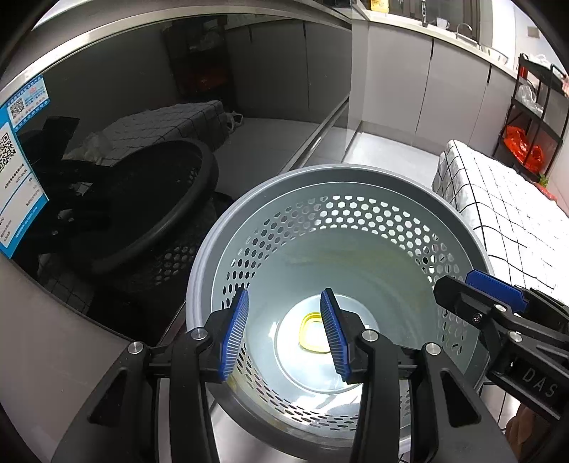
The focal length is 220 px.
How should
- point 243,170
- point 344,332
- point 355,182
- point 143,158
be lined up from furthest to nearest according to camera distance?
point 243,170 > point 355,182 > point 143,158 > point 344,332

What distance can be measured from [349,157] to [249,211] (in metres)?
0.980

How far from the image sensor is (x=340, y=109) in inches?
23.81

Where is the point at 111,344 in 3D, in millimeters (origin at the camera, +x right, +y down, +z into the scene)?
(-147, 90, 124)

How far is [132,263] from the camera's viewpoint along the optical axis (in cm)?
14.7

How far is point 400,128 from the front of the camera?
1.064m

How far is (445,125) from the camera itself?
2.884 ft

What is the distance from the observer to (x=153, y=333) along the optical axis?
0.582 ft

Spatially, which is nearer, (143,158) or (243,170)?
(143,158)

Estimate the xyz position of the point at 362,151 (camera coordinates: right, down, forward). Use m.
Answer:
(0.419, -0.467, 1.062)

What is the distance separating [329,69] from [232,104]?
1.209 feet

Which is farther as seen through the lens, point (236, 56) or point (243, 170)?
point (243, 170)

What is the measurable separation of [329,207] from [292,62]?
23.0cm

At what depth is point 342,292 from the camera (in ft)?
1.109

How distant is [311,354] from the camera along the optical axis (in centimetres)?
30.7

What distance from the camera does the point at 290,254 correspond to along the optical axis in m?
0.286

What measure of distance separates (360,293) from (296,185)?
203 mm
